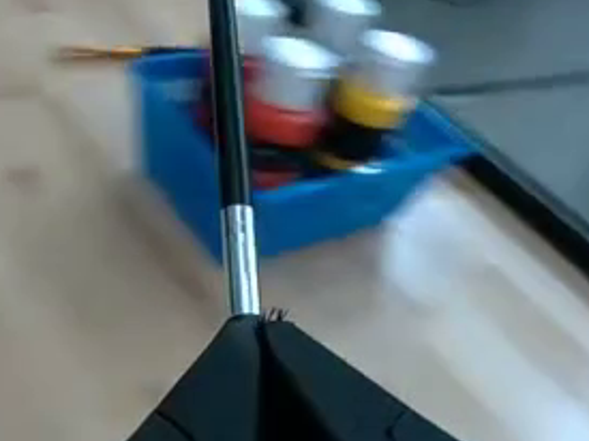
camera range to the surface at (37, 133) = 366 millimetres
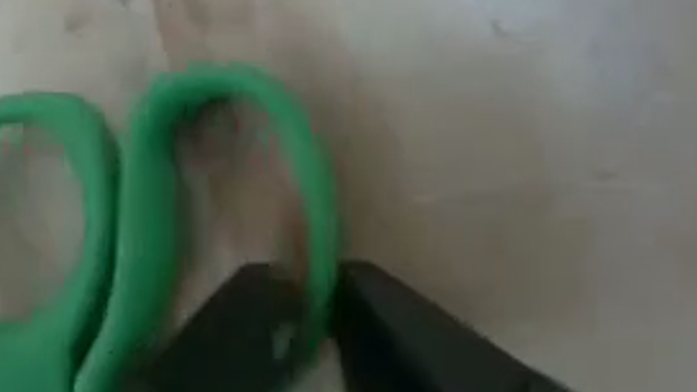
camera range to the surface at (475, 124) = 88 millimetres
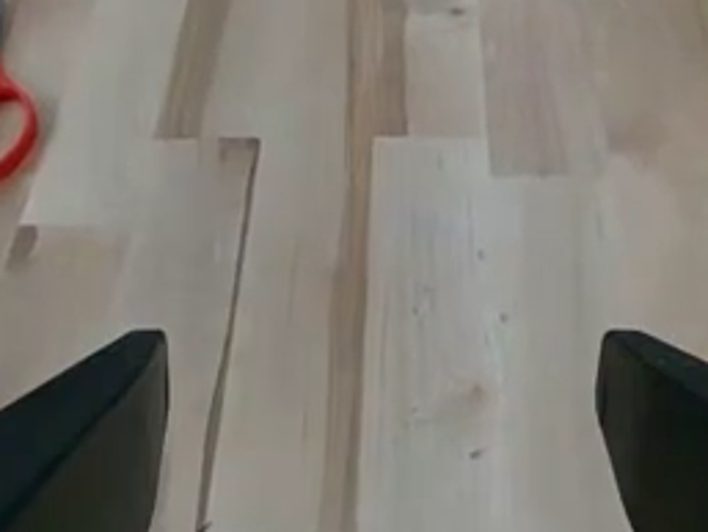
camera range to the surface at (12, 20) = 401 millimetres
